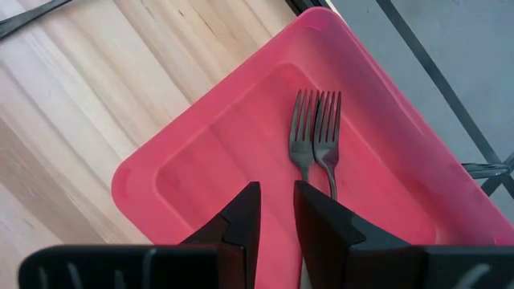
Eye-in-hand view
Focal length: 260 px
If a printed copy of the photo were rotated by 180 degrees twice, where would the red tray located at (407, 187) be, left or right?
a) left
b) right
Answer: b) right
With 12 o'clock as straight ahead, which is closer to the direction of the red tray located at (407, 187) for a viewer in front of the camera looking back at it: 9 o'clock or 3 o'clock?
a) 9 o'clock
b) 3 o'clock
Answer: a) 9 o'clock
